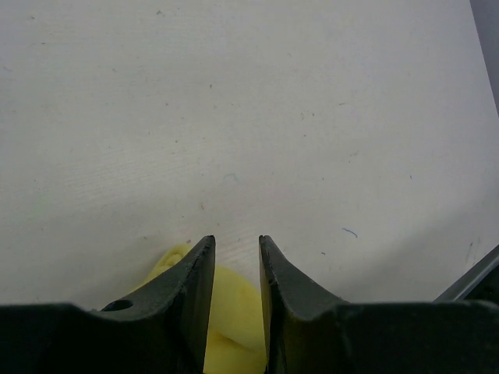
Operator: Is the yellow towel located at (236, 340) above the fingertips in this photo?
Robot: No
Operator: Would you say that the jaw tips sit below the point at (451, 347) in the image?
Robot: No
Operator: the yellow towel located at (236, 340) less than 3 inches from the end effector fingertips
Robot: No
